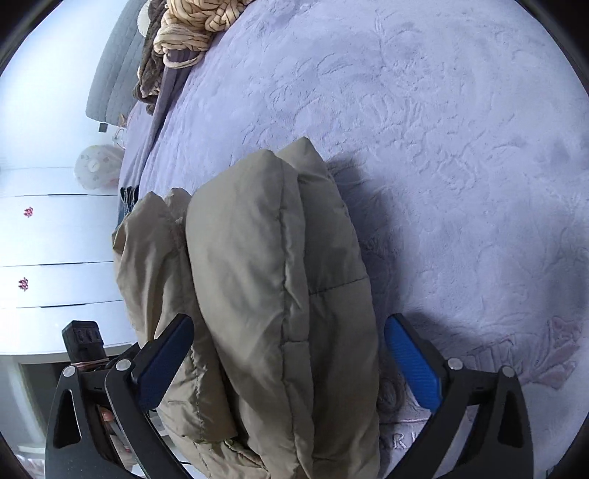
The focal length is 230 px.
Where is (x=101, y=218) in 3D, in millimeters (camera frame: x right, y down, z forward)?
(-1848, -324, 1644)

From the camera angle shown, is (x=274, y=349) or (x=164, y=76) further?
(x=164, y=76)

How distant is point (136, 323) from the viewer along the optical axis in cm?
12.4

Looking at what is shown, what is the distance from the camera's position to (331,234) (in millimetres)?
111

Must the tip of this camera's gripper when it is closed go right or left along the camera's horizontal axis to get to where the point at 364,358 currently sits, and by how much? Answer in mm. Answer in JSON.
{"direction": "right", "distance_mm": 37}

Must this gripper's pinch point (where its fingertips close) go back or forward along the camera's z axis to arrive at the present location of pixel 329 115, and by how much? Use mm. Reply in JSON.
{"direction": "forward", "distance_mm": 26}

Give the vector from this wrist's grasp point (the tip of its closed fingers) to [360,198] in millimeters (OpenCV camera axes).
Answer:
(46, -71, 12)

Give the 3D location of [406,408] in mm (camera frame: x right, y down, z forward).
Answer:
(77, 102, 106)

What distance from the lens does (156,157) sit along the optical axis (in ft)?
1.808

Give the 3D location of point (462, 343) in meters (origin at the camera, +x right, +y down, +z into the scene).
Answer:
(0.098, 0.052, 0.092)

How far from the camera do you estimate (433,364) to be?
62 millimetres

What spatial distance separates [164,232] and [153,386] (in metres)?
0.090

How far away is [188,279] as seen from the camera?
123 mm

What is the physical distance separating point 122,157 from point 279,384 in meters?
2.529

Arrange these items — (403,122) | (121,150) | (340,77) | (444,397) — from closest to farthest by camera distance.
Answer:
(444,397), (403,122), (340,77), (121,150)

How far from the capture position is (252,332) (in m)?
0.085

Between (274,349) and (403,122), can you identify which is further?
(403,122)

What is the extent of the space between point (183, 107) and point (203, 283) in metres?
0.515

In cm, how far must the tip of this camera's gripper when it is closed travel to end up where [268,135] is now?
17.1

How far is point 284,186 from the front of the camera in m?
0.095

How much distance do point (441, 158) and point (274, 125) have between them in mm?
158

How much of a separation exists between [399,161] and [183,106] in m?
0.518

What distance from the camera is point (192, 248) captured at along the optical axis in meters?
0.115

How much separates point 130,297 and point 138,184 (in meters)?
0.864

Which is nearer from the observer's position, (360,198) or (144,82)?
(360,198)

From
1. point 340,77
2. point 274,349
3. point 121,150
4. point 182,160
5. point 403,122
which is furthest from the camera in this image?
point 121,150

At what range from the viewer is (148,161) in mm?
638
